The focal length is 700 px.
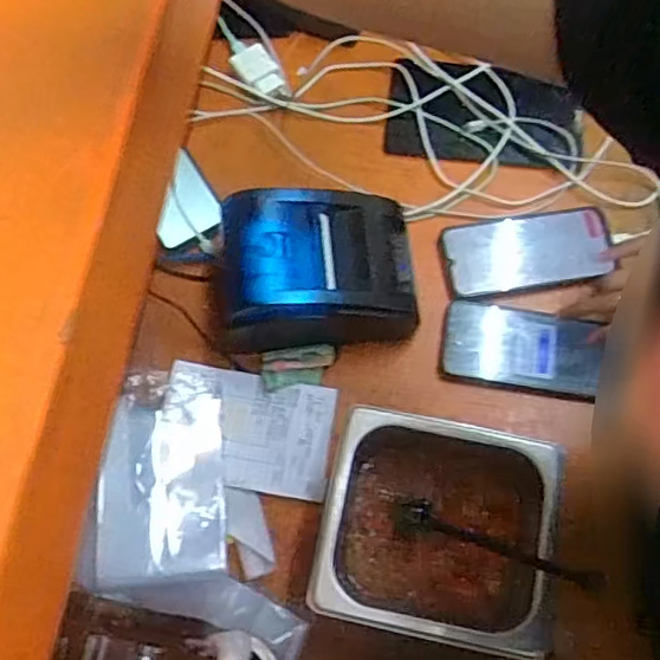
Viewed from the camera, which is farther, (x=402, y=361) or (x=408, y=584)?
(x=402, y=361)

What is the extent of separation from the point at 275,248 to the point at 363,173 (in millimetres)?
192

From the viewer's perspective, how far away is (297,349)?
66.4 cm

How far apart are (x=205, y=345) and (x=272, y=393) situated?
3.13 inches

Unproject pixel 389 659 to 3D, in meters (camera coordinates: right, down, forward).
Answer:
(0.052, 0.288, 0.612)

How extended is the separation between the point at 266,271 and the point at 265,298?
0.024 metres

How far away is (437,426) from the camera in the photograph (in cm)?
56.4

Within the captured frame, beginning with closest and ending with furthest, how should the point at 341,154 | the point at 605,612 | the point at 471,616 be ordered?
the point at 471,616, the point at 605,612, the point at 341,154

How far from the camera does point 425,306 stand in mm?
691

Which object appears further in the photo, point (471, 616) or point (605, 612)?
point (605, 612)

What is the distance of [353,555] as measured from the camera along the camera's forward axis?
1.905 feet

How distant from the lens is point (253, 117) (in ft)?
2.543

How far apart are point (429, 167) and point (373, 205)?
0.124 m

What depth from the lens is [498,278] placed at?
705 millimetres

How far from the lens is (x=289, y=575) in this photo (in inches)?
24.12

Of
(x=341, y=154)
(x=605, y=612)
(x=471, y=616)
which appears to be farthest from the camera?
(x=341, y=154)

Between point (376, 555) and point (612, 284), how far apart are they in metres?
0.316

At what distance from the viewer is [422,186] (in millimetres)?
756

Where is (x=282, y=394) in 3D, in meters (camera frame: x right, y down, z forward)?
(-0.045, 0.061, 0.660)

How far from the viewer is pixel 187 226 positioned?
71.5 cm

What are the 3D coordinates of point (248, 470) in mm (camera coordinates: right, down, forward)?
(-73, 127, 633)

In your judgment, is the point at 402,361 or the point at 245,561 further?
the point at 402,361

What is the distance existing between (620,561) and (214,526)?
0.366 m
